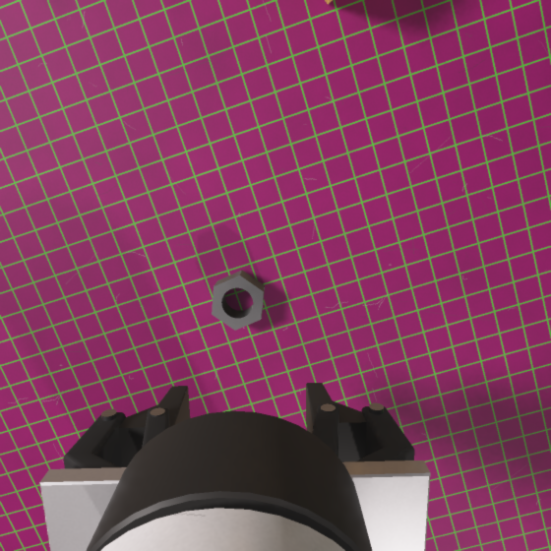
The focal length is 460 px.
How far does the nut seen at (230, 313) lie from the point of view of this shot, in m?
0.244 metres or so.
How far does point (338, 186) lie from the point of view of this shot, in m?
0.237 metres or so.
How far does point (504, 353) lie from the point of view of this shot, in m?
0.254 metres or so.
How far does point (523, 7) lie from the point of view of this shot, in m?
0.216 metres or so.
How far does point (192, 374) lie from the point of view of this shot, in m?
0.262 metres or so.
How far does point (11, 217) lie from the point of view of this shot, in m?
0.245 metres or so.
